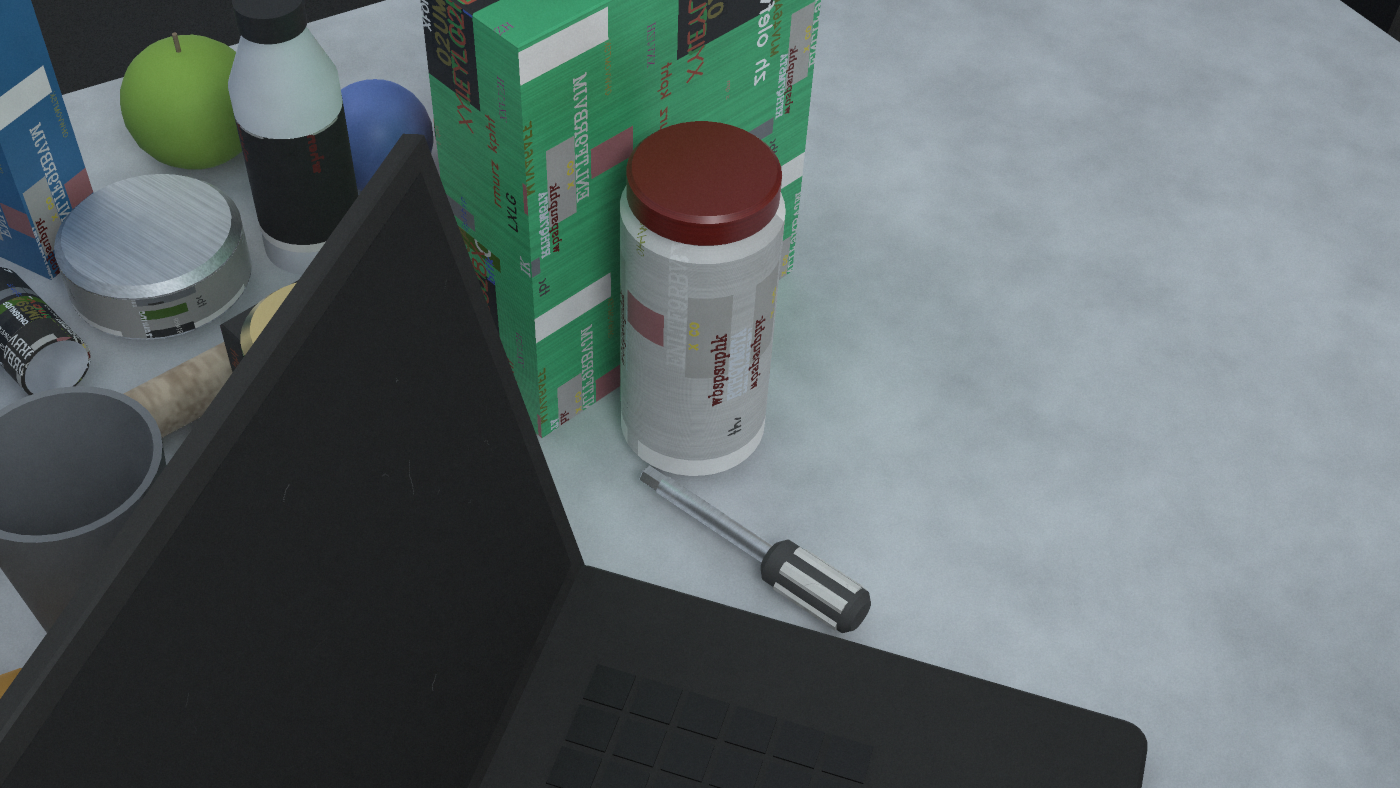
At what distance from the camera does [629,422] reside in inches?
27.50

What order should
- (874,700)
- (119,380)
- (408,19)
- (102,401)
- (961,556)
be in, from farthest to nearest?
(408,19) → (119,380) → (961,556) → (874,700) → (102,401)

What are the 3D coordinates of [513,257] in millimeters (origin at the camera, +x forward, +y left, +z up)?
(647, 75, 55)

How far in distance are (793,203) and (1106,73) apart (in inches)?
10.20

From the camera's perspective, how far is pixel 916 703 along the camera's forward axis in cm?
62.1

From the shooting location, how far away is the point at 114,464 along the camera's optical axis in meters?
0.61

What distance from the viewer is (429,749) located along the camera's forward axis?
553 millimetres

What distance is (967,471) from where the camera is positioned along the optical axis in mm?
715

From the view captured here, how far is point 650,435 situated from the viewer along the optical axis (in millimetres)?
689

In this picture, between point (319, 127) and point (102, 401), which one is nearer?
point (102, 401)

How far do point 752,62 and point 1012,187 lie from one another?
22.8 cm

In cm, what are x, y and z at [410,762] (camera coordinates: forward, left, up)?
(54.2, 9.7, -12.4)

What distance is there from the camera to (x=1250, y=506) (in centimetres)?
70.7

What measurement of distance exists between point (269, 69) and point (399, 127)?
0.10m

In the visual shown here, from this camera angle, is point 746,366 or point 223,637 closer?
point 223,637

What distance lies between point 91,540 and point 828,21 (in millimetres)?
551

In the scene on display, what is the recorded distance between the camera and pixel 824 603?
2.118ft

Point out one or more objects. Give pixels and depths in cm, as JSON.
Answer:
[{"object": "bottle", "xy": [290, 130], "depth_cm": 71.8}, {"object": "screwdriver", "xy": [778, 561], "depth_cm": 65.5}]
